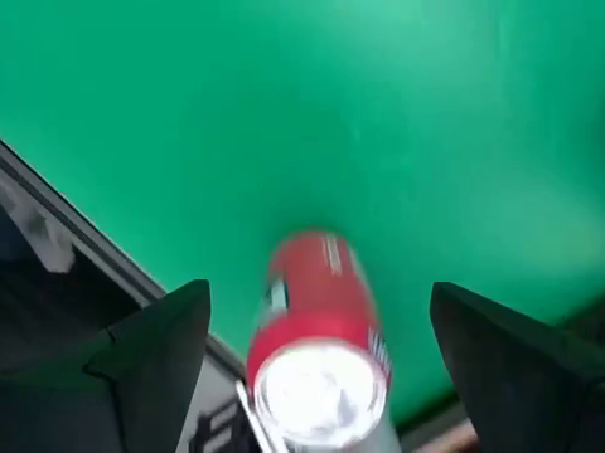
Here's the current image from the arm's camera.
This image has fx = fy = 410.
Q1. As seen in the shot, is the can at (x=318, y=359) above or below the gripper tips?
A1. below

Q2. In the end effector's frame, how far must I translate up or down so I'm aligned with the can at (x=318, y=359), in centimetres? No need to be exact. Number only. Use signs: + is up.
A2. -5

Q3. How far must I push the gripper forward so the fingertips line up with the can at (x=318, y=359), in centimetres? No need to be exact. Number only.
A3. 4

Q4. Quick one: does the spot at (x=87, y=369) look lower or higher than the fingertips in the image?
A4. lower

